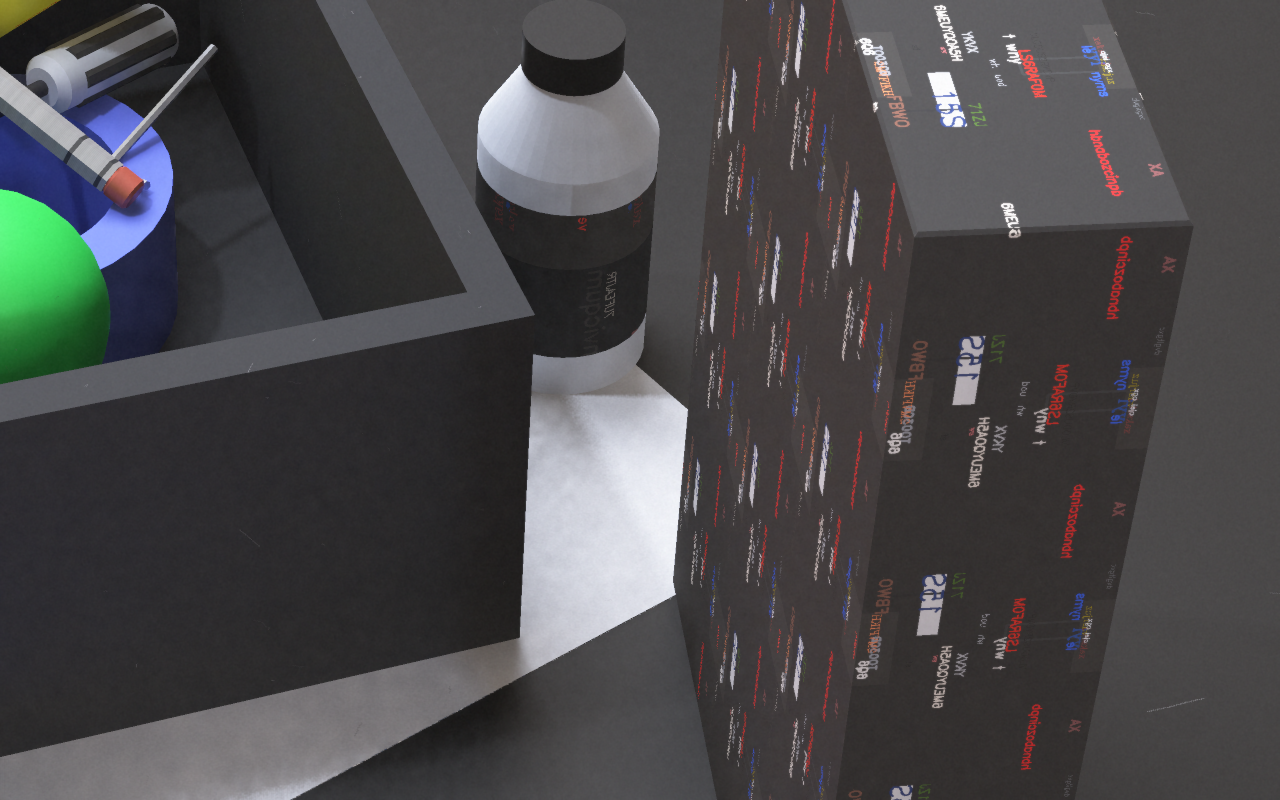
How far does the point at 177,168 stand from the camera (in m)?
1.13

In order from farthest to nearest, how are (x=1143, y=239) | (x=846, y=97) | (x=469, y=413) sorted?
(x=469, y=413) → (x=846, y=97) → (x=1143, y=239)

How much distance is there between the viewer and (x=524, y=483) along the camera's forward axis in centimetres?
94.7

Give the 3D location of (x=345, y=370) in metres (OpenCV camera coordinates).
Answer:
(-0.076, -0.008, 0.896)

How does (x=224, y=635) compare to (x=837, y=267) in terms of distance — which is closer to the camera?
(x=837, y=267)

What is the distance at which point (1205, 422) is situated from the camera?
1074 millimetres

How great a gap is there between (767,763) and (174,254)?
29.8cm

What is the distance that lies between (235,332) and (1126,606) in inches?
11.21

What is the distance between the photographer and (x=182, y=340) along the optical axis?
107.0cm

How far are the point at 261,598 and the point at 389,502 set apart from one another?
0.04m

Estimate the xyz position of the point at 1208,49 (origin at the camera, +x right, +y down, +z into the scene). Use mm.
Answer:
(199, -123, 1221)

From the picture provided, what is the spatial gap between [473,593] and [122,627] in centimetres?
10.0

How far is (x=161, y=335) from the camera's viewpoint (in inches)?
41.91

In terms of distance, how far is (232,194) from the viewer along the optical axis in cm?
112.5

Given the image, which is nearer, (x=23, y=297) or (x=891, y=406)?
(x=891, y=406)

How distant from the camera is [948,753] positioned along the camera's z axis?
77.0 centimetres

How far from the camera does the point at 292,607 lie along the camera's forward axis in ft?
3.10
